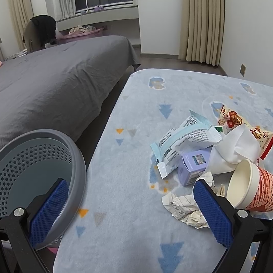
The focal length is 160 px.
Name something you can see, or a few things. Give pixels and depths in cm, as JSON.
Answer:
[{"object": "grey bed", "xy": [29, 98], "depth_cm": 43.4}, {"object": "printed packet", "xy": [187, 139], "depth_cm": 22.1}, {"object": "grey perforated basket", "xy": [11, 159], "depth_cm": 29.7}]

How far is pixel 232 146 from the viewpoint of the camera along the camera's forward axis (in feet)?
0.622

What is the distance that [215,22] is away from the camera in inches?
50.42

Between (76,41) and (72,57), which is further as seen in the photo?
(76,41)

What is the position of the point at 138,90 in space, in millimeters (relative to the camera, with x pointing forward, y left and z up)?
(435, -6, 133)

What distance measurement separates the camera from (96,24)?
2.134 metres

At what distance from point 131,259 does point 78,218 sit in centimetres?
9.5

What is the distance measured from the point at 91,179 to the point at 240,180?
0.231 m

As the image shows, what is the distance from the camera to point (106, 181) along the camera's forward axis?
239 millimetres

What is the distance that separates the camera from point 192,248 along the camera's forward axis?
0.157 m

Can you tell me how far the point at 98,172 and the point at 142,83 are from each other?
0.322m

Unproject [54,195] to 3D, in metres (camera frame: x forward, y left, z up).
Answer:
(0.083, 0.051, -0.037)

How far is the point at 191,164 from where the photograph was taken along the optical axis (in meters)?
0.205

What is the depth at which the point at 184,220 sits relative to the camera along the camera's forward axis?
0.608ft

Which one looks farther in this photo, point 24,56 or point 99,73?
point 24,56

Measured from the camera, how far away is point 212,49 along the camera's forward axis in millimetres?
1537

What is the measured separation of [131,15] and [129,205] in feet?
7.622

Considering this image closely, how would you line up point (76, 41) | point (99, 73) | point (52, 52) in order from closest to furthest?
1. point (99, 73)
2. point (52, 52)
3. point (76, 41)
